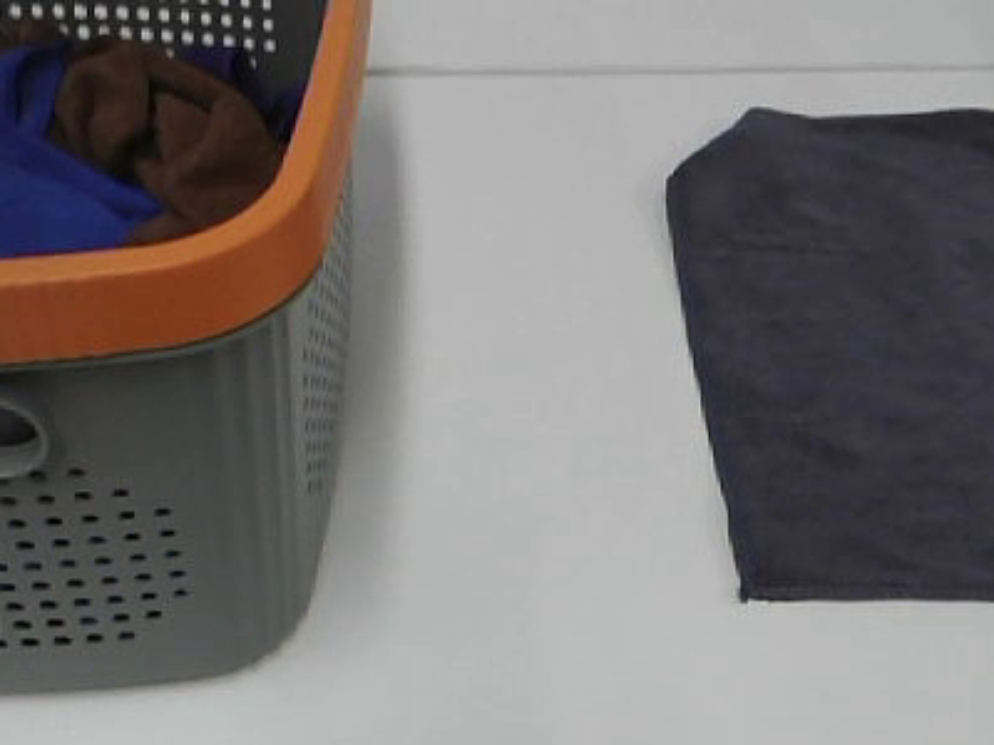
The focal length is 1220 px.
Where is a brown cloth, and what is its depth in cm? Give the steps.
Pixel: (140, 112)
Endpoints: (106, 170), (219, 80)
Size in the image = √((219 - 106)² + (170 - 80)²) = 144 px
Physical size ≈ 6.5 cm
Distance from the camera = focal length · physical size / size in the image = 1220 · 6.5 / 144 = 55.1 cm
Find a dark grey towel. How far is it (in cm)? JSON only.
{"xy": [967, 321], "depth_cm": 57.9}
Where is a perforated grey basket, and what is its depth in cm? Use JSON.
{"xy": [135, 545], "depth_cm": 37.1}
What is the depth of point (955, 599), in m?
0.476
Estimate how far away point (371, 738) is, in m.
0.431
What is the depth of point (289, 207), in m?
0.301
